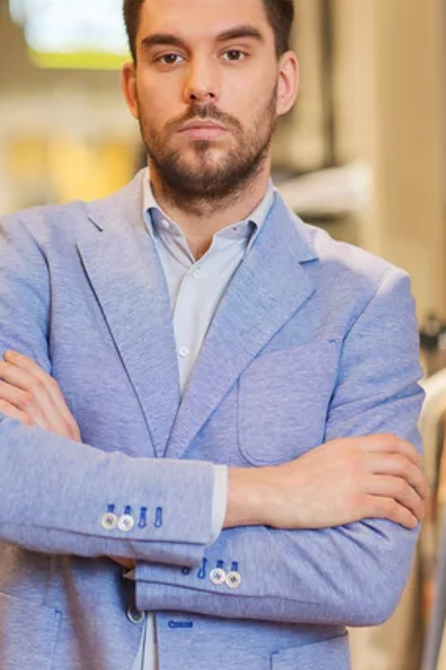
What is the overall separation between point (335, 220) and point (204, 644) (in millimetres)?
3053

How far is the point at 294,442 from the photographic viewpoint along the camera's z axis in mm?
1798

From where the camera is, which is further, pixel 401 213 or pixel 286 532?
pixel 401 213

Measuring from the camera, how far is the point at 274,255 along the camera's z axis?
1899mm

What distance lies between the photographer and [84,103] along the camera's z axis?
9.32 m

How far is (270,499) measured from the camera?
66.8 inches

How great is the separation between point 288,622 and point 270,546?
0.13 m

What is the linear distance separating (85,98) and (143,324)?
7717mm

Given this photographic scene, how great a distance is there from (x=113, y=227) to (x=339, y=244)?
346 millimetres

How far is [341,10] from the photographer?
17.5 ft

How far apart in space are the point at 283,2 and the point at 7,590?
94 cm

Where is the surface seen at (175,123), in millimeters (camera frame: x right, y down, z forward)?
(-67, -297, 1811)

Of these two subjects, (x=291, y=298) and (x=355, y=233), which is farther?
(x=355, y=233)

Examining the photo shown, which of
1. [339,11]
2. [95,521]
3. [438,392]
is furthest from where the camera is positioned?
[339,11]

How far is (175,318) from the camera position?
6.26ft

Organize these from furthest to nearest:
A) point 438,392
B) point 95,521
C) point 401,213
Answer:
1. point 401,213
2. point 438,392
3. point 95,521

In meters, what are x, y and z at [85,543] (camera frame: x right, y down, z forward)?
(-0.17, 0.26, 1.65)

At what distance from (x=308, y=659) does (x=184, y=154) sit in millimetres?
715

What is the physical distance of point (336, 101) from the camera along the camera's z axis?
5.47m

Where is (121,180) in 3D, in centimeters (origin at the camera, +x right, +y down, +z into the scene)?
(-75, -114, 952)

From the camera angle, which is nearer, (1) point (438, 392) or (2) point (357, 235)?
(1) point (438, 392)

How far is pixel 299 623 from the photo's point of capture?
1.78 meters

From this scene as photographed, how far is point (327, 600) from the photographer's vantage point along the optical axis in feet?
5.56
